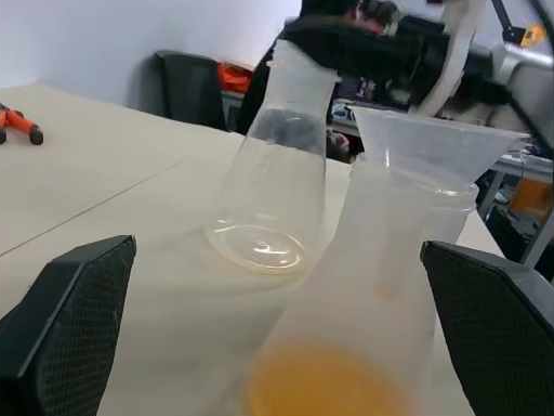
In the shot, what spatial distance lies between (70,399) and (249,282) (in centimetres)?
22.9

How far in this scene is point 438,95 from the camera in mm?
238

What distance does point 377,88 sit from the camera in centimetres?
24.6

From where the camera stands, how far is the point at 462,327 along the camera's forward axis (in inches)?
3.29

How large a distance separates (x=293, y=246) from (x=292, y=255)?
11 mm

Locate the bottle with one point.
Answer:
(369,322)

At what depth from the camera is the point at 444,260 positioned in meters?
0.094

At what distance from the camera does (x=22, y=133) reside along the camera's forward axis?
45.7 cm

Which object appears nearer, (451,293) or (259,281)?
(451,293)

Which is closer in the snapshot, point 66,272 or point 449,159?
point 66,272

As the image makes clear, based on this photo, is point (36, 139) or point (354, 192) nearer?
point (354, 192)

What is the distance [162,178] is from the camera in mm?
433

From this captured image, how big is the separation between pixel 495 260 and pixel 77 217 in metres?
0.303

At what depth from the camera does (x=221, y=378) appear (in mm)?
193

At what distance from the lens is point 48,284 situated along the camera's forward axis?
2.62 inches

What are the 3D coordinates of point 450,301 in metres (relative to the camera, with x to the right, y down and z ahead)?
(0.036, 0.020, 0.090)

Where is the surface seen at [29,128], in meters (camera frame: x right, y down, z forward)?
(-0.273, -0.088, 0.455)
